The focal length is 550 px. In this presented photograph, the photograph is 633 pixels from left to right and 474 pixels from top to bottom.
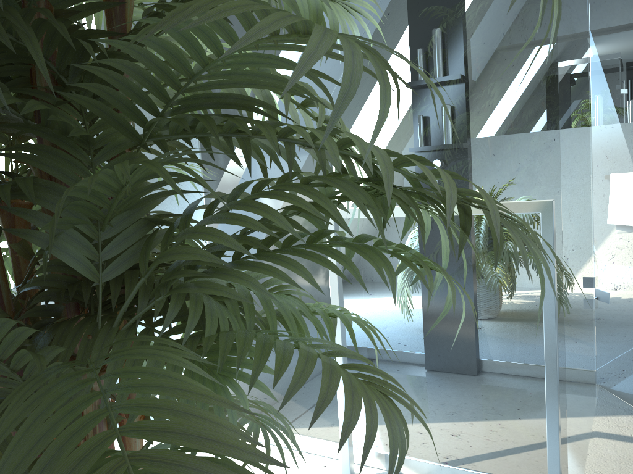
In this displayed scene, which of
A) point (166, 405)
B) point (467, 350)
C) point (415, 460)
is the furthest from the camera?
point (415, 460)

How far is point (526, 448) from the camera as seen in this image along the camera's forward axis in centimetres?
154

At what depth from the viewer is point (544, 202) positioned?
132cm

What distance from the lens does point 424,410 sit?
169 cm

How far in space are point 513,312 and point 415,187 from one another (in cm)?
111

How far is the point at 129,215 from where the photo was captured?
535 mm

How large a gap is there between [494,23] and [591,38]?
1014 millimetres

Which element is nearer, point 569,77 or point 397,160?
point 397,160

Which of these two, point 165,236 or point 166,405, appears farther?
point 165,236

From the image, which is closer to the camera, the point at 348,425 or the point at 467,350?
the point at 348,425

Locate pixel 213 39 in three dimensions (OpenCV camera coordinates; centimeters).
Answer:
(-7, -14, 39)

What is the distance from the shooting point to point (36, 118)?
0.56 meters

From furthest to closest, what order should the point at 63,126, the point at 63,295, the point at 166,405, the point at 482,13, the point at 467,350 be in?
the point at 467,350 → the point at 482,13 → the point at 63,295 → the point at 63,126 → the point at 166,405

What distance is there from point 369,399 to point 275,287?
0.25m

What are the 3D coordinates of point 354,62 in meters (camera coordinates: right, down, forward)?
(0.02, -0.08, 0.26)

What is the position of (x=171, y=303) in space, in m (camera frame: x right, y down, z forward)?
(-0.14, 0.06, 0.52)

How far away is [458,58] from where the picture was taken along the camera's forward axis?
1.51 meters

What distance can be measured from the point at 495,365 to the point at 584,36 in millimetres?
1477

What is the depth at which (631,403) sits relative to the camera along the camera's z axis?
212cm

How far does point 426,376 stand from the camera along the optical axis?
5.47 feet

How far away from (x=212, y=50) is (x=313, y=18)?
49cm

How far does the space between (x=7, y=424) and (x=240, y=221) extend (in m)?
0.22

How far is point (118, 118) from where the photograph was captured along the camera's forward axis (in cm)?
53
